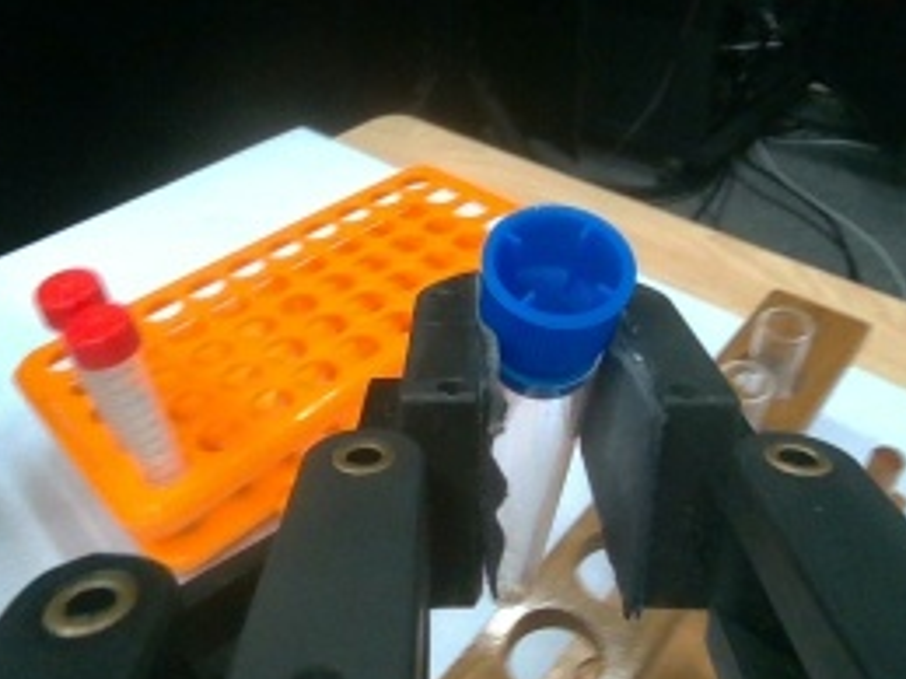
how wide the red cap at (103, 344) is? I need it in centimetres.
About 1.9 cm across.

